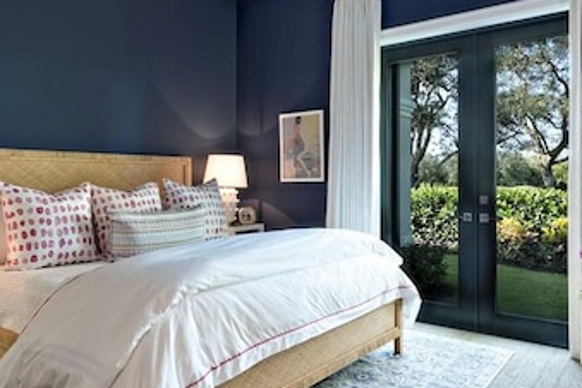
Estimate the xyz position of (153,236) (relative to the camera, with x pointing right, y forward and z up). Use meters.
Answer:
(-0.79, 2.86, -0.23)

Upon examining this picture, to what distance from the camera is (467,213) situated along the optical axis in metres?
3.89

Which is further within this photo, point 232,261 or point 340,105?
point 340,105

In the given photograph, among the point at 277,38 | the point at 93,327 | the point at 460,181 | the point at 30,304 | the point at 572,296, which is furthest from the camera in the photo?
the point at 277,38

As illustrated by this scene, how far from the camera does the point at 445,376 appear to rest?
9.89 feet

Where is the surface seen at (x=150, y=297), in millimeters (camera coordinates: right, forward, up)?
(-526, 1876, -383)

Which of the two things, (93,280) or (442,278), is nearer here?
(93,280)

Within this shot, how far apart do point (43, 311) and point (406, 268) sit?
299cm

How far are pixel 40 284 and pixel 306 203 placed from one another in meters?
2.70

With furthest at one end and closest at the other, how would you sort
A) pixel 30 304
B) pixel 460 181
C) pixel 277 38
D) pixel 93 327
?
pixel 277 38 → pixel 460 181 → pixel 30 304 → pixel 93 327

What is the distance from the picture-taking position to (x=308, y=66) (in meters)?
4.62

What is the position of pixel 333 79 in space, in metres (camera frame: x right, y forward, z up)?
(0.38, 4.31, 1.02)

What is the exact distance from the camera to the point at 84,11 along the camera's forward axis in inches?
150

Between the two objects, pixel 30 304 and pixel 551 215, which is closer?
pixel 30 304

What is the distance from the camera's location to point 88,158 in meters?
3.79

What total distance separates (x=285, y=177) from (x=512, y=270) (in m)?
2.14

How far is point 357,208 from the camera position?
4198mm

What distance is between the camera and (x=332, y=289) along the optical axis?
264cm

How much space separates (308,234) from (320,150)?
1.74 m

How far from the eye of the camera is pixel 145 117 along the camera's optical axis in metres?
4.30

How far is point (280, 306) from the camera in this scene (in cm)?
229

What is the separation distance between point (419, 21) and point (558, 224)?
6.14 feet

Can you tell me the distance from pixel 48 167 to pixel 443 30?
3156 mm
